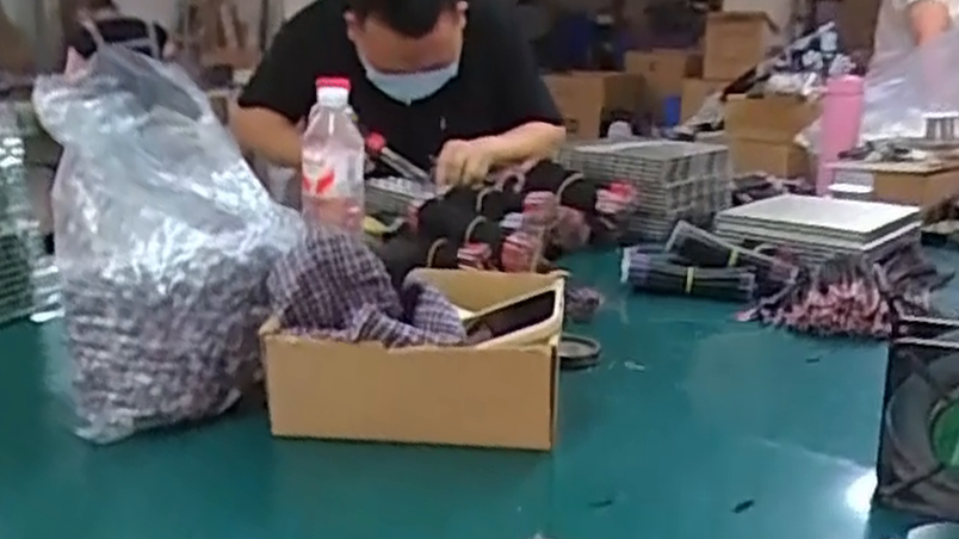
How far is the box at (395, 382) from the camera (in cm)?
73.8
